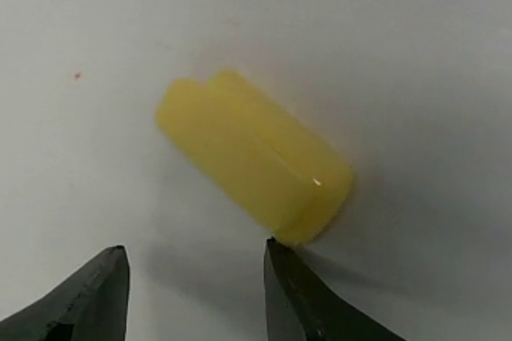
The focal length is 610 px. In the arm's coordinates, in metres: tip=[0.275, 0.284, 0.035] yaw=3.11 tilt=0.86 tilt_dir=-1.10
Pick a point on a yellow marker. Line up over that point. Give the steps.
Yellow marker: pixel (270, 164)
Spot straight below the gripper: (220, 248)
Gap right in the image ≈ 0.020 m
Gap up in the image ≈ 0.025 m
Image right, in the arm's axes = (cos(yaw), sin(yaw)) = (cos(3.11), sin(3.11)) = (-1.000, 0.032)
Image up, in the arm's axes = (-sin(yaw), cos(yaw)) = (-0.032, -1.000)
Move = gap right × image right + gap up × image up = 0.020 × (-1.000, 0.032) + 0.025 × (-0.032, -1.000) = (-0.021, -0.024) m
Goal = tip + move = (0.275, 0.284) + (-0.021, -0.024) = (0.254, 0.260) m
Length of the move = √((-0.021)² + (-0.024)²) = 0.032 m
Already lined up (within 0.02 m)? 0.032 ≥ 0.02, so no
